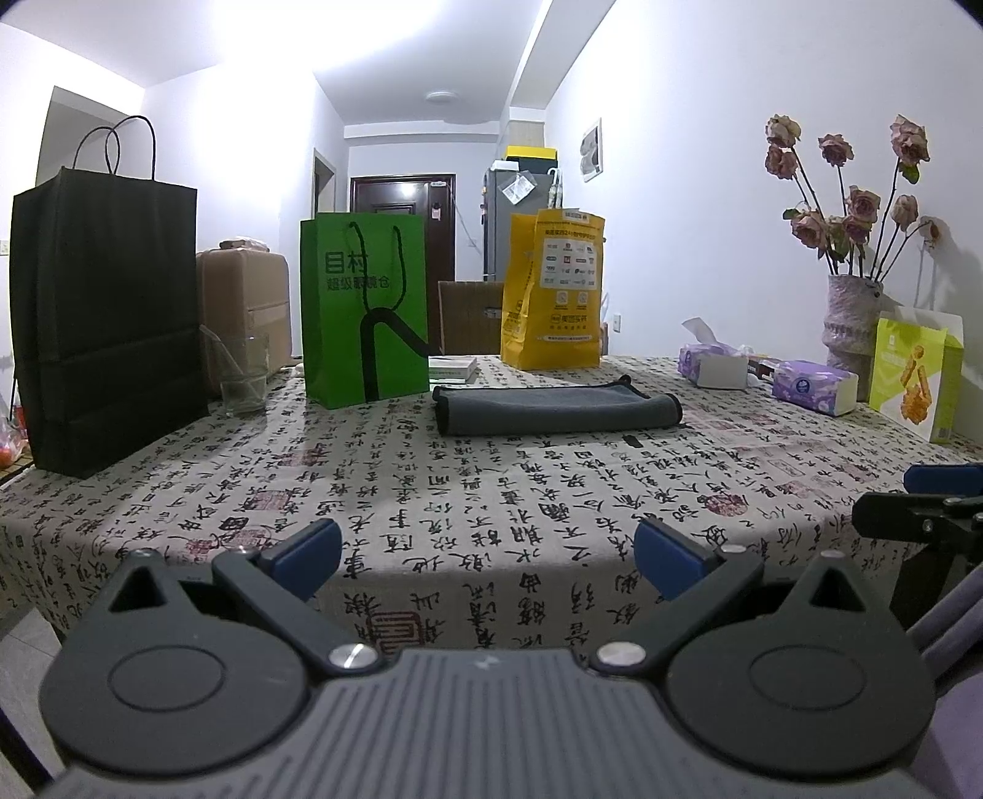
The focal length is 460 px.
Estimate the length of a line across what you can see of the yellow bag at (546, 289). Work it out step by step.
Physical size ≈ 19.2 cm
Edges: (504, 288), (600, 291)
Apparent size = sqrt((600 - 504)^2 + (291 - 288)^2) = 96 px
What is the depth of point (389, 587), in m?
0.263
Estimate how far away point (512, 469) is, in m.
0.421
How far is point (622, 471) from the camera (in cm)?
40.9
